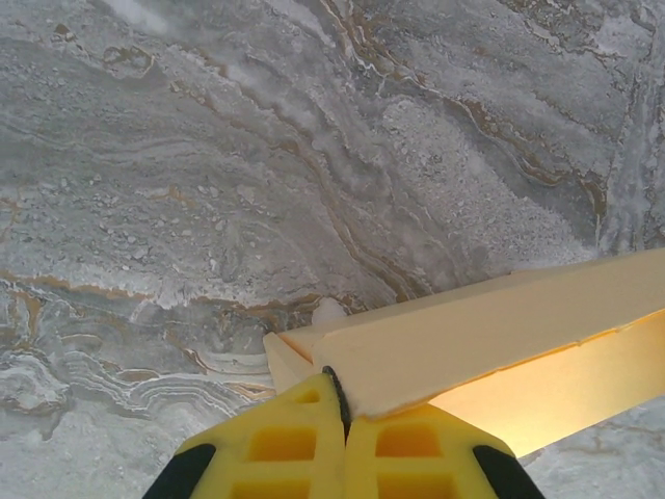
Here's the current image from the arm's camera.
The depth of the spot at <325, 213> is 0.216 meters.
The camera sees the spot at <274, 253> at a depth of 0.207 meters.
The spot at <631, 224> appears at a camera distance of 0.277 meters.
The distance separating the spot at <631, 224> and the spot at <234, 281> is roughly 0.266 meters.
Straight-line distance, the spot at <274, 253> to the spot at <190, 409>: 0.083 meters.
